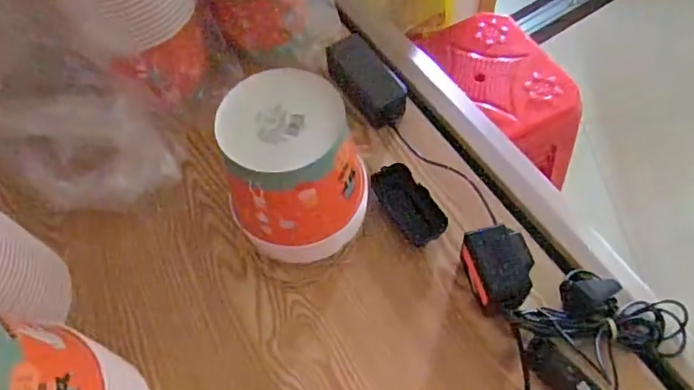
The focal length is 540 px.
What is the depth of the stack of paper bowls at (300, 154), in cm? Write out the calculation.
Edge pixels: (291, 67), (291, 263)
True size ≈ 21.3 cm
Apparent size = 263 − 67 = 196 px
Distance from the camera = focal length × true size / apparent size = 540 × 21.3 / 196 = 58.7 cm
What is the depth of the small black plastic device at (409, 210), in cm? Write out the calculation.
Edge pixels: (382, 167), (433, 240)
True size ≈ 10.9 cm
Apparent size = √((433 − 382)² + (240 − 167)²) = 89 px
Distance from the camera = focal length × true size / apparent size = 540 × 10.9 / 89 = 66.1 cm
